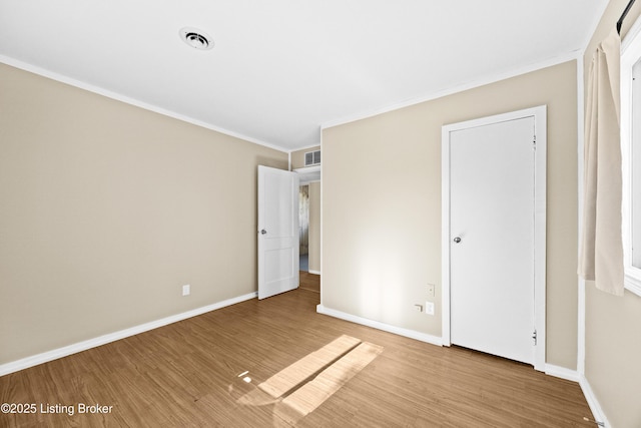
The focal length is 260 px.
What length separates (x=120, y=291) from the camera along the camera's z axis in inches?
107

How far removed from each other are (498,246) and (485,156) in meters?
0.80

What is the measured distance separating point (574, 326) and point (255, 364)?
8.37ft

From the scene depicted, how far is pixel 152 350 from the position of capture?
2.49 metres

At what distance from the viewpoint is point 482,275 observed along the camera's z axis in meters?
2.37

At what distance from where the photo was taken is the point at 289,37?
1856 mm

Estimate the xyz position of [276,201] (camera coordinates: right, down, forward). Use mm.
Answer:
(-712, -196, 4277)

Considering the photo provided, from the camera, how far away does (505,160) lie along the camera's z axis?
227cm

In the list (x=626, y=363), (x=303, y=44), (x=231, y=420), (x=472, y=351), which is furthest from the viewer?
(x=472, y=351)

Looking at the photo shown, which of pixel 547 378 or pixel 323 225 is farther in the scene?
pixel 323 225

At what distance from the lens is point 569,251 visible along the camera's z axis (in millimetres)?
2023

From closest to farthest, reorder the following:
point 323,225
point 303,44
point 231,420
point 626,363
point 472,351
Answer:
1. point 626,363
2. point 231,420
3. point 303,44
4. point 472,351
5. point 323,225

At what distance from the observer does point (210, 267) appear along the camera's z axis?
357cm

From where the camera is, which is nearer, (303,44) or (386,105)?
(303,44)

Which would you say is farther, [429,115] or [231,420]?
[429,115]

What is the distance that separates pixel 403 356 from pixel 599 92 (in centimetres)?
227

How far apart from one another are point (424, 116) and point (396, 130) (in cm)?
31

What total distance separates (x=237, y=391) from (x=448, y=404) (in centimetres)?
147

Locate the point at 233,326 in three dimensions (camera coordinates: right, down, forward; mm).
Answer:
(-1004, 1300, 3033)

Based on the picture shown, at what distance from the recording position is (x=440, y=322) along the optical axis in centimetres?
259

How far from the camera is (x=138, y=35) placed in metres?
1.83

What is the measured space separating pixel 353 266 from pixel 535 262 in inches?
68.9

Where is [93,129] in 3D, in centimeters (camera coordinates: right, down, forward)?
(-222, -82, 256)
